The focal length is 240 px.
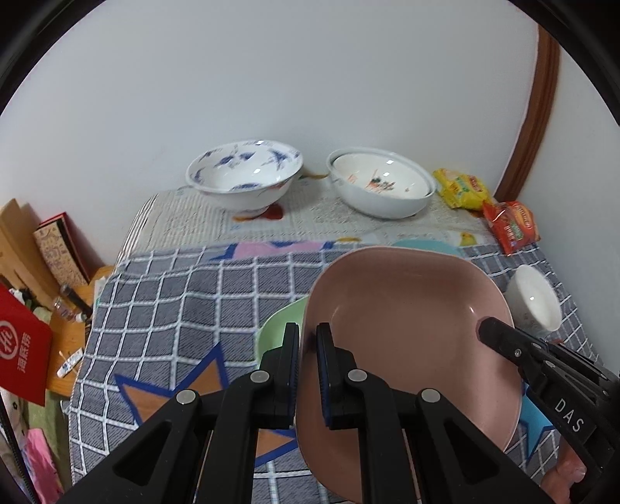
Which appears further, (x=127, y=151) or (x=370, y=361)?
(x=127, y=151)

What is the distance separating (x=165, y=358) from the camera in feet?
0.634

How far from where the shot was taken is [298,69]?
0.305m

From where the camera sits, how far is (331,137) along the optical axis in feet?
1.367

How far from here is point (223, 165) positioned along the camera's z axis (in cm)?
38.1

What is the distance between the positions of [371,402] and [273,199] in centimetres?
30.6

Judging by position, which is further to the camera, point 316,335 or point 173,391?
point 173,391

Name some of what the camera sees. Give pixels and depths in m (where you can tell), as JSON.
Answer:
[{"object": "green plate", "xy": [279, 326]}, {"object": "pink square plate", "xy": [407, 330], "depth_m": 0.144}, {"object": "blue-patterned bowl", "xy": [244, 175], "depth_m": 0.401}, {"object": "red bag", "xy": [23, 349]}]

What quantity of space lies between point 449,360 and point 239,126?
1.503 ft

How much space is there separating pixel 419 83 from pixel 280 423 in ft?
1.839

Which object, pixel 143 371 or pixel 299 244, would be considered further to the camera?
pixel 299 244

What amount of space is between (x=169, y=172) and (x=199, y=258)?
0.249m

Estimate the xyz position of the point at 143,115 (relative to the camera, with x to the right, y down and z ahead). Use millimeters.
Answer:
(-301, -287, 295)

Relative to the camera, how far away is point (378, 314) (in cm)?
14.7

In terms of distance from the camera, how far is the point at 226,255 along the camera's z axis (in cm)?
29.3

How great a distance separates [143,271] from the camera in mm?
279

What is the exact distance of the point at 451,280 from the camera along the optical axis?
0.149m

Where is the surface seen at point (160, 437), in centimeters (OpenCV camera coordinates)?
(-4.4, 5.0, 4.8)
